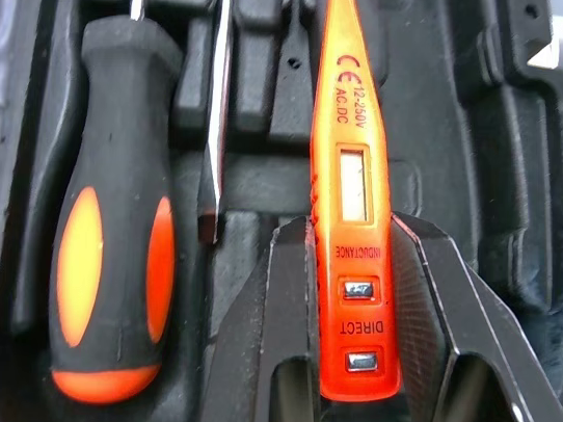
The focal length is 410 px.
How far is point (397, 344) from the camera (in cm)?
8.5
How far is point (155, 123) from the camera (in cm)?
9.8
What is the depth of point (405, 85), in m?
0.140
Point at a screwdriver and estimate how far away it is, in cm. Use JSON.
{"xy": [110, 284], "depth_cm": 8.3}
